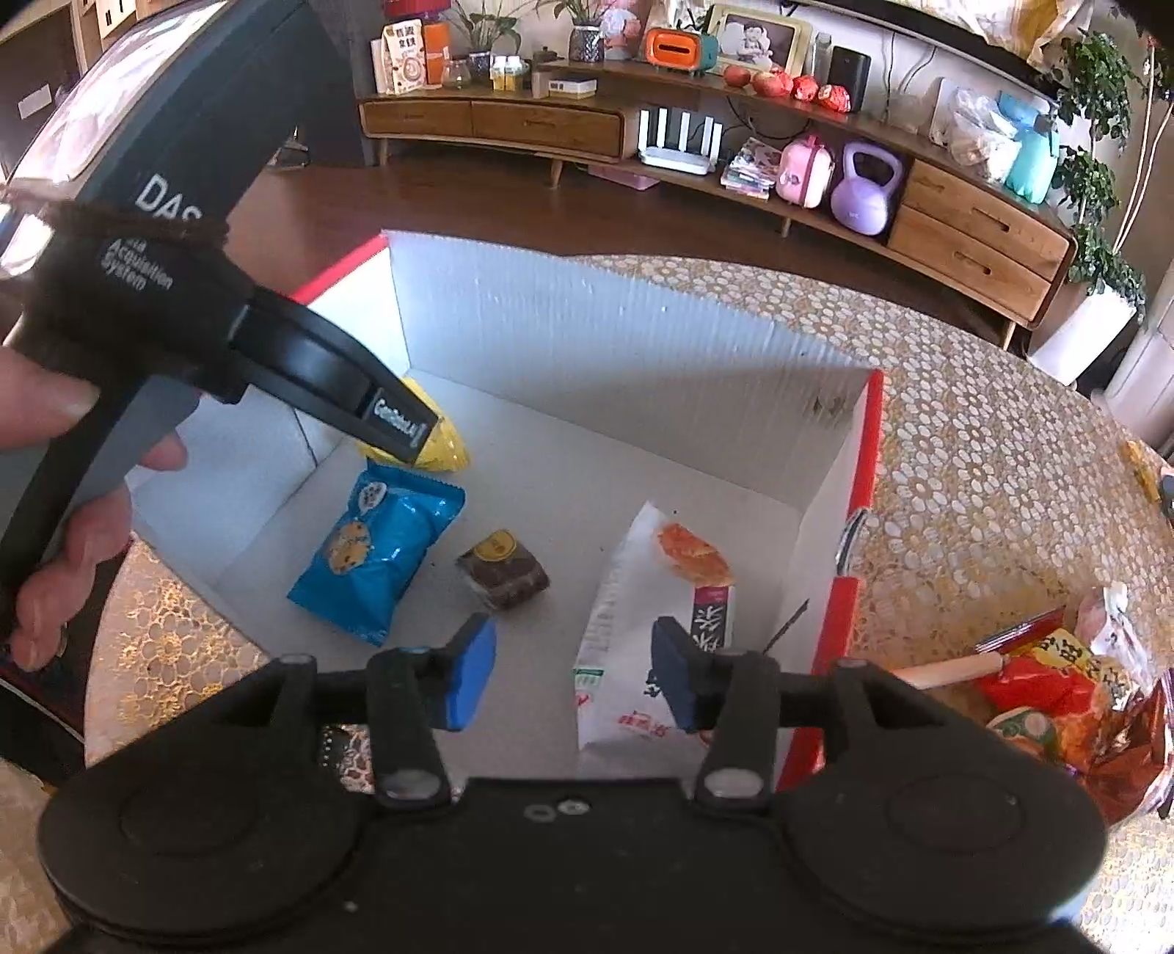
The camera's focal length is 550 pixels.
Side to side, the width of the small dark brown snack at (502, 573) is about 3 cm.
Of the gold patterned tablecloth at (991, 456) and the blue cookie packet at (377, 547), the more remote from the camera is the gold patterned tablecloth.
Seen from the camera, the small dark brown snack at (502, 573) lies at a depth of 24 cm.
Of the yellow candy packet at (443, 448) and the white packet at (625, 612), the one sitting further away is the yellow candy packet.
